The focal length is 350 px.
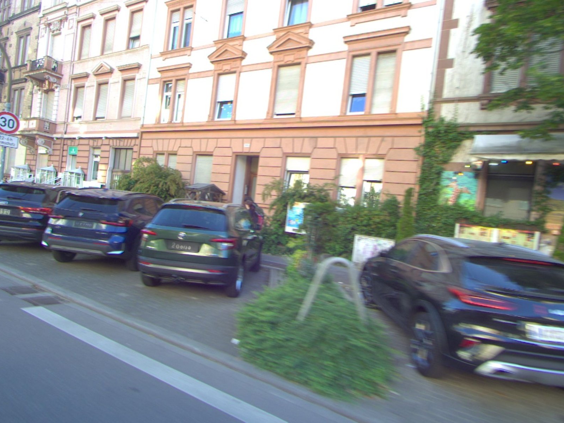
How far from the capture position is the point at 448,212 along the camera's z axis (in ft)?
35.1

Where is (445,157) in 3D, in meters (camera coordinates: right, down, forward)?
(5.06, -1.61, 10.96)

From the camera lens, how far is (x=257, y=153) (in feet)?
47.7

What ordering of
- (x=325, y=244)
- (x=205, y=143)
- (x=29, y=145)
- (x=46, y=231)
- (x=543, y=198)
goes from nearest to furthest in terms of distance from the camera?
(x=46, y=231) → (x=325, y=244) → (x=543, y=198) → (x=205, y=143) → (x=29, y=145)

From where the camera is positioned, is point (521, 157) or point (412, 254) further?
point (521, 157)

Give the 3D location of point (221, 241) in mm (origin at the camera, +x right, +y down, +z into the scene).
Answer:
(-985, 473, 5575)

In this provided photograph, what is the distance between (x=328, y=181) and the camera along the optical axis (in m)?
12.8

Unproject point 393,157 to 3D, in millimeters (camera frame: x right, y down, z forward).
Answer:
(3710, -1745, 11746)

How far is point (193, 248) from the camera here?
216 inches

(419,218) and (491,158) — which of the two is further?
(419,218)

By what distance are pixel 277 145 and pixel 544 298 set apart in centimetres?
1161

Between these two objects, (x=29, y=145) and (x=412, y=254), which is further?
(x=29, y=145)

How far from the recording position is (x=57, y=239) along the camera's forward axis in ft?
21.5

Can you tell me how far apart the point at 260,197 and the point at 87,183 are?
1190cm

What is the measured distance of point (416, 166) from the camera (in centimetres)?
1136

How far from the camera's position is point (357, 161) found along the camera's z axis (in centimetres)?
1258

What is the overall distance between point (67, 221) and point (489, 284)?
6642 mm

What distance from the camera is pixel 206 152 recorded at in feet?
52.2

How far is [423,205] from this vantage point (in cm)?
1113

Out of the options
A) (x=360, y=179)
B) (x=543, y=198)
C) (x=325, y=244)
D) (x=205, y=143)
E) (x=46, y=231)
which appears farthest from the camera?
(x=205, y=143)

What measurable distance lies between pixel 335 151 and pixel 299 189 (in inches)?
80.9

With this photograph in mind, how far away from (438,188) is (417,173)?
824 mm

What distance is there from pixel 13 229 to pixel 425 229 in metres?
10.9
